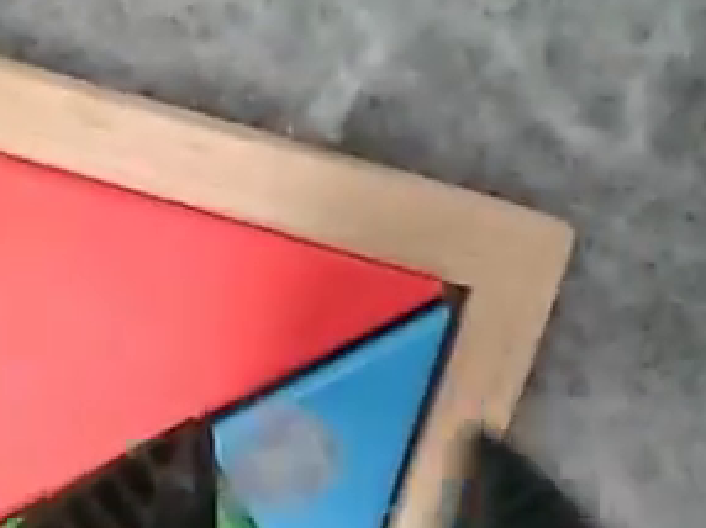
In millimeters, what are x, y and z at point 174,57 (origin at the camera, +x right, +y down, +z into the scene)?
(-22, -26, 138)

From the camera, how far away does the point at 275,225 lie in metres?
0.134

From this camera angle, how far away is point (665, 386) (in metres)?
0.150

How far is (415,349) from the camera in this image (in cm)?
13.7

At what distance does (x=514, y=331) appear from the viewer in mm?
138

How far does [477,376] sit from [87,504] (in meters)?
0.052

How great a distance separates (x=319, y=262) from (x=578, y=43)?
0.136 feet

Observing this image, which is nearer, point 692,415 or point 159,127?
point 159,127

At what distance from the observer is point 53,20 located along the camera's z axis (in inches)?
5.39

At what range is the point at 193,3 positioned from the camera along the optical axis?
5.39 inches

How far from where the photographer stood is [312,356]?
0.447ft

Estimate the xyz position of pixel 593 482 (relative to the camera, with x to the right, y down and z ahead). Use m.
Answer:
(0.032, 0.029, 0.153)

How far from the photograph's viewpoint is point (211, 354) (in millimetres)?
136

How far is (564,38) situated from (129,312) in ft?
0.205

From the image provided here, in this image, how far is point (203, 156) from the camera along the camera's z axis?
0.431 feet

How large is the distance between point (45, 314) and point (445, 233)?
4.9cm

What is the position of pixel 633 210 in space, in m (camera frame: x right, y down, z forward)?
(0.035, -0.007, 0.144)

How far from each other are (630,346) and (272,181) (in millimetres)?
52
